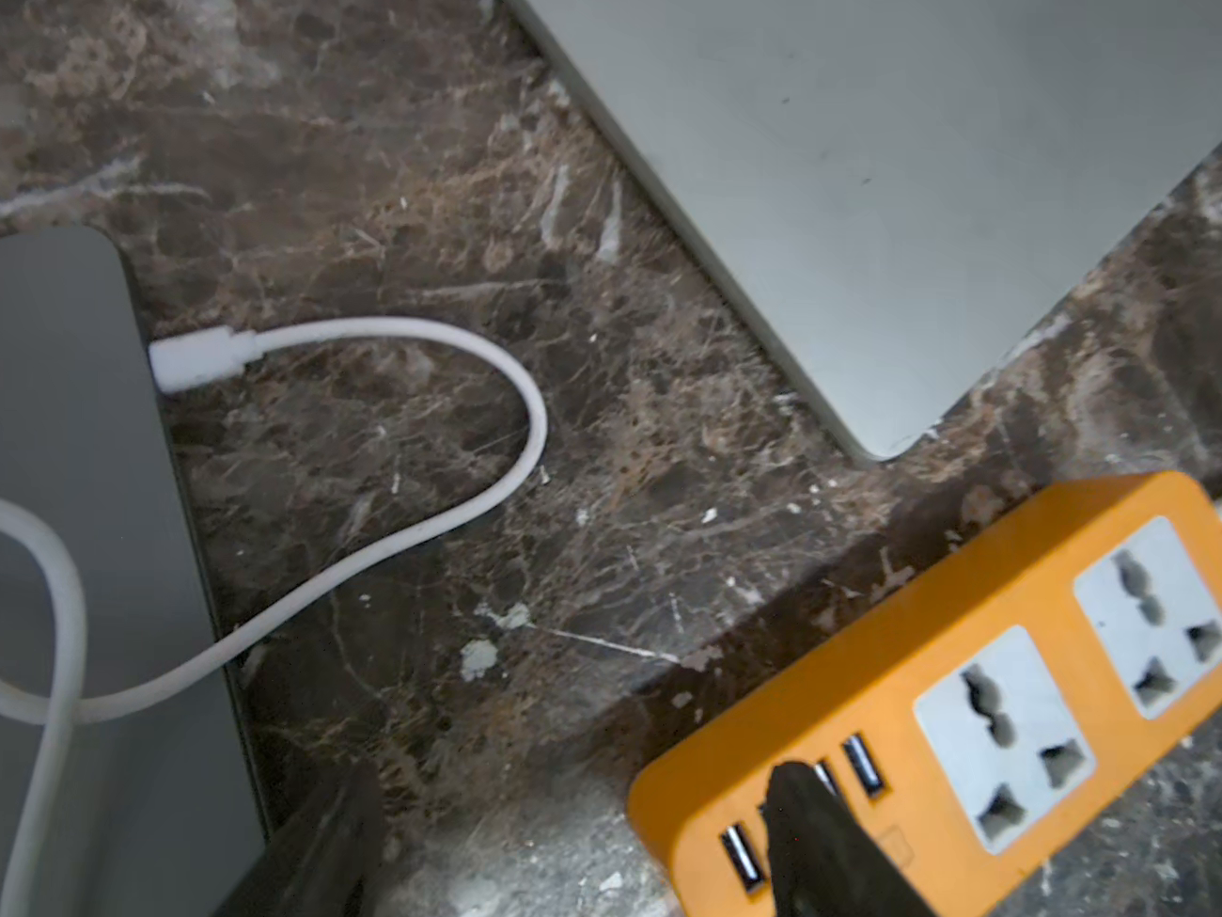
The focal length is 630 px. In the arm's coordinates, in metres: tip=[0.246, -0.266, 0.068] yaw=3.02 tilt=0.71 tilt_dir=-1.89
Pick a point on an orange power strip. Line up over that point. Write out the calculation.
Orange power strip: at (992, 689)
Where the gripper would land: (526, 724)
Error right in the image ~ 0.100 m
Error up in the image ~ 0.009 m
Image right, in the arm's axes = (cos(yaw), sin(yaw)) = (cos(3.02), sin(3.02)) = (-0.993, 0.121)
Image up, in the arm's axes = (-sin(yaw), cos(yaw)) = (-0.121, -0.993)
Move = error right * image right + error up * image up = 0.100 * (-0.993, 0.121) + 0.009 * (-0.121, -0.993) = (-0.100, 0.003) m
New position = tip + move = (0.246, -0.266) + (-0.100, 0.003) = (0.146, -0.263) m
Length of the move = sqrt((-0.100)**2 + 0.003**2) = 0.100 m
Lined up already (within 0.02 m)? 0.100 >= 0.02, so no
